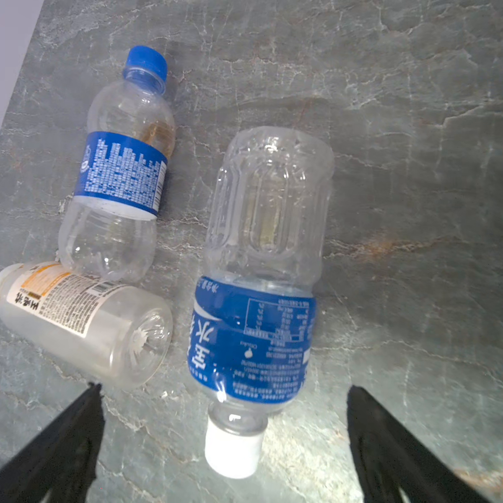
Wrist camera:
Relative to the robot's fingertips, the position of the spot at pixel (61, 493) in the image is lower.
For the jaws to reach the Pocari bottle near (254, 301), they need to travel 15 mm right, 8 mm up and 40 mm forward.
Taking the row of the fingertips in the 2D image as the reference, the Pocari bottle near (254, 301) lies above it.
